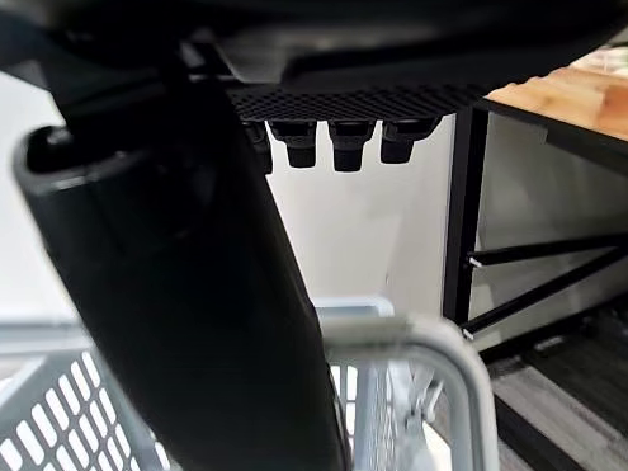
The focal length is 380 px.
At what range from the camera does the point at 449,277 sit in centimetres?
78.4

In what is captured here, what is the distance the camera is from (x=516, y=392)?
934mm

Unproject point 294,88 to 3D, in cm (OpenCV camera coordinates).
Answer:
(-0.3, -2.4, 6.3)

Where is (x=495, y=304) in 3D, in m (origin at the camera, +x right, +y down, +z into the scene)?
(0.410, 0.155, 0.853)

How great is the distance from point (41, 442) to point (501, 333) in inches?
36.21

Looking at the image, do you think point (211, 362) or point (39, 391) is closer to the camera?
point (211, 362)

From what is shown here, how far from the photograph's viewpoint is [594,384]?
91.5cm

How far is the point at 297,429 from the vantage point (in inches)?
2.98

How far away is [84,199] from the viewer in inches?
2.10

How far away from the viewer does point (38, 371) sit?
29.5cm

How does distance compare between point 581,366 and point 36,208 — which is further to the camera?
point 581,366

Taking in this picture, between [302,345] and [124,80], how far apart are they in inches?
1.99

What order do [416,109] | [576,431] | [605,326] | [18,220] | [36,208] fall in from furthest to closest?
[605,326] → [576,431] → [18,220] → [416,109] → [36,208]

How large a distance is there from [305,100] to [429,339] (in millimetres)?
102

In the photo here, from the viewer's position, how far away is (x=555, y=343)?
1.048m

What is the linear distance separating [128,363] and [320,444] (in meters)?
0.043

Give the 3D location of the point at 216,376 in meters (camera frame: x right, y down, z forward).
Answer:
(-0.017, 0.024, 0.066)

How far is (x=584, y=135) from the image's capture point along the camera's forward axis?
0.461m

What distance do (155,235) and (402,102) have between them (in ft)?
0.164

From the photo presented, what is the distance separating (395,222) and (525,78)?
0.696 m

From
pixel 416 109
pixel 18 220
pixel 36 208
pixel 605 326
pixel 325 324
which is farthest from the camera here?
pixel 605 326

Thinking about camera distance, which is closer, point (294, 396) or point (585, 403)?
point (294, 396)

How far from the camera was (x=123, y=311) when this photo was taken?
0.195 ft
